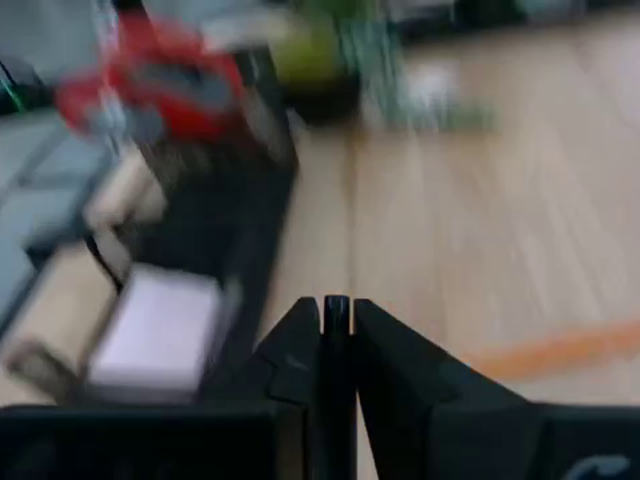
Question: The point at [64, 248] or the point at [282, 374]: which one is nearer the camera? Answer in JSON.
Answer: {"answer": "point at [282, 374]"}

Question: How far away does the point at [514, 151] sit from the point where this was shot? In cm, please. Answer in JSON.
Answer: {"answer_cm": 30.6}

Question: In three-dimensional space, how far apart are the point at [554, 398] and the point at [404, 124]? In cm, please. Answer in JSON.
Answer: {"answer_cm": 23.1}

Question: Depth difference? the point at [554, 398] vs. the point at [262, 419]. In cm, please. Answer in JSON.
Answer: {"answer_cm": 15.8}

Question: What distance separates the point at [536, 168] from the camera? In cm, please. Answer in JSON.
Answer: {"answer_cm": 29.0}

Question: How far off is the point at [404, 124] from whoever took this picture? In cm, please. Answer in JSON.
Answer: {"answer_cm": 35.4}

